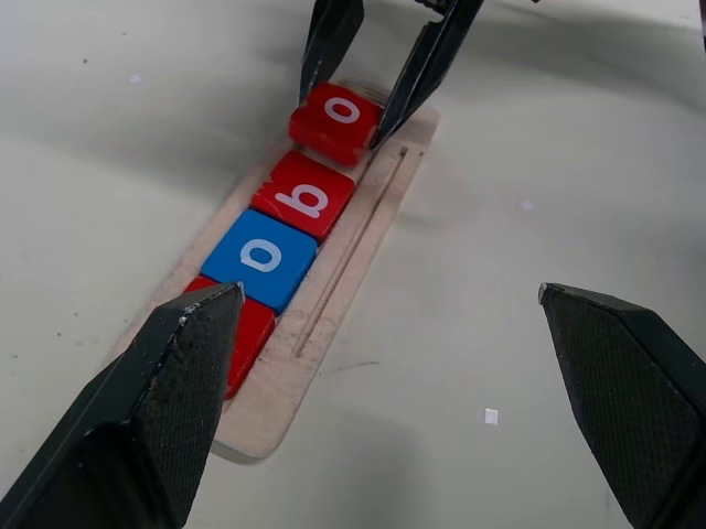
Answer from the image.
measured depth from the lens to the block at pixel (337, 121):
17.3 cm
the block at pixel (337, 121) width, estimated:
3.1 cm
